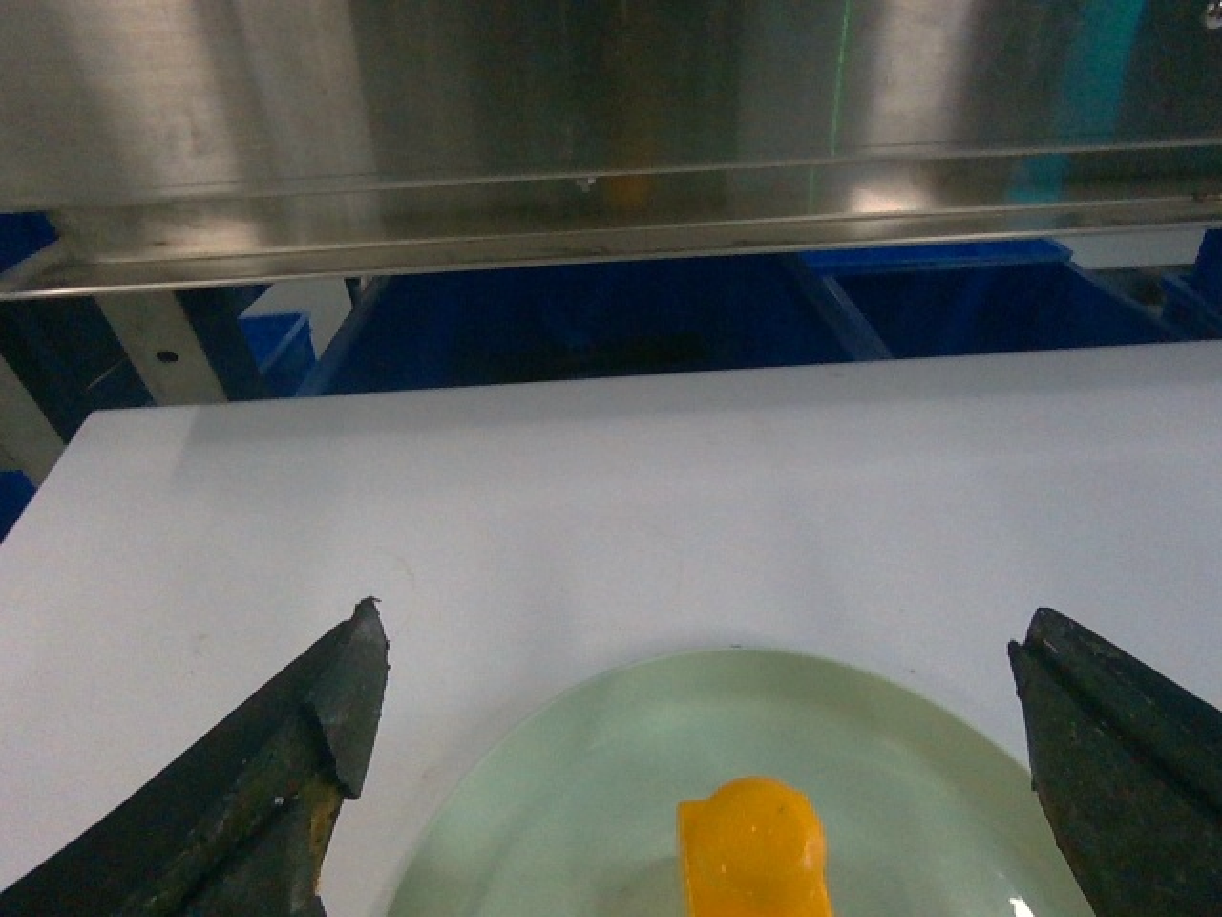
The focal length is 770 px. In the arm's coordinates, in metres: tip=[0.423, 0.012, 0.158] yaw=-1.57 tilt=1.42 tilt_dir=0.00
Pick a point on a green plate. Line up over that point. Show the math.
Green plate: pixel (558, 830)
Going straight down, the gripper lands at: (689, 888)
Gap right in the image ≈ -0.031 m
Gap up in the image ≈ 0.035 m
Image right, in the arm's axes = (cos(yaw), sin(yaw)) = (cos(-1.57), sin(-1.57)) = (0.001, -1.000)
Image up, in the arm's axes = (-sin(yaw), cos(yaw)) = (1.000, 0.001)
Move = gap right × image right + gap up × image up = -0.031 × (0.001, -1.000) + 0.035 × (1.000, 0.001) = (0.035, 0.031) m
Goal = tip + move = (0.423, 0.012) + (0.035, 0.031) = (0.458, 0.043) m
Distance to move = √(0.035² + 0.031²) = 0.047 m
Already lined up (within 0.02 m)? 0.047 ≥ 0.02, so no
